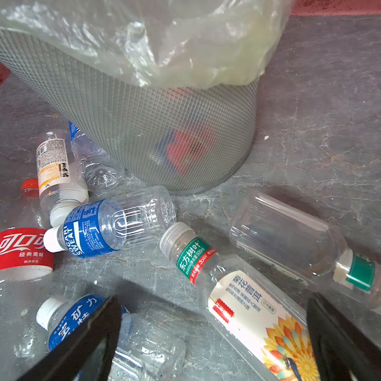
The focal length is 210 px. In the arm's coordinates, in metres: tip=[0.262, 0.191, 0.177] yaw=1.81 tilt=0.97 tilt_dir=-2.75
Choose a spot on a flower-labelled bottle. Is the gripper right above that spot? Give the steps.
Flower-labelled bottle: pixel (253, 313)
Going straight down, the gripper lands at: (235, 305)
Error right in the image ≈ 0.014 m
Error up in the image ≈ -0.005 m
Image right, in the arm's axes = (cos(yaw), sin(yaw)) = (cos(1.81), sin(1.81)) = (-0.237, 0.972)
Image up, in the arm's axes = (-sin(yaw), cos(yaw)) = (-0.972, -0.237)
Move = error right · image right + error up · image up = 0.014 · (-0.237, 0.972) + (-0.005) · (-0.972, -0.237) = (0.002, 0.015) m
New position = tip + move = (0.262, 0.191) + (0.002, 0.015) = (0.264, 0.206) m
Distance to move = √(0.002² + 0.015²) = 0.015 m
Lined up (within 0.02 m)? 0.015 < 0.02, so yes
